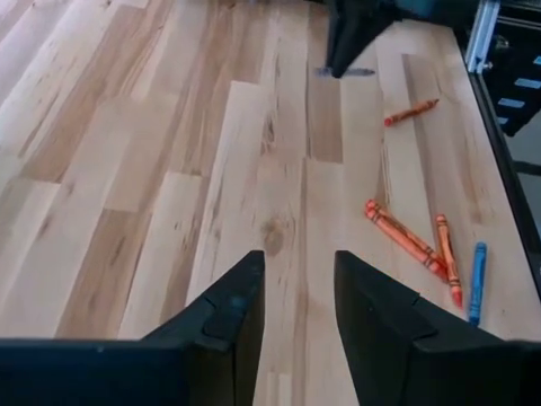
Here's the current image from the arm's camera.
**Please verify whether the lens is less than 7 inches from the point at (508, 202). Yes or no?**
no

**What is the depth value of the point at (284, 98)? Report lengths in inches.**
16.8 inches

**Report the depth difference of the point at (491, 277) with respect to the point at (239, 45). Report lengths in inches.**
-5.2 inches

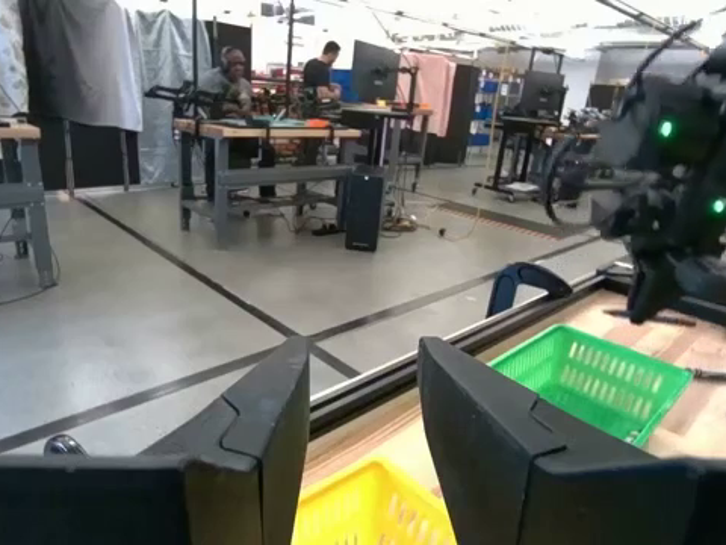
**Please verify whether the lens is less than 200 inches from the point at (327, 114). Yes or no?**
yes

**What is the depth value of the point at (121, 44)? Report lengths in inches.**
159.8 inches

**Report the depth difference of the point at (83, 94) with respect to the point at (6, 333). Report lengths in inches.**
76.5 inches

